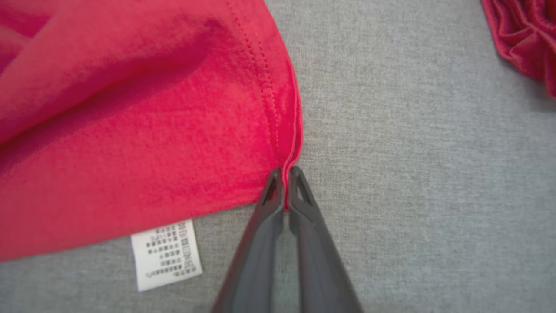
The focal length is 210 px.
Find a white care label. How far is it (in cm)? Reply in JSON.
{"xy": [166, 254], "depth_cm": 8.9}
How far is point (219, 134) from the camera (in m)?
0.096
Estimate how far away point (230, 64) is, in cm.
9.7
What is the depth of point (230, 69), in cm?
9.7
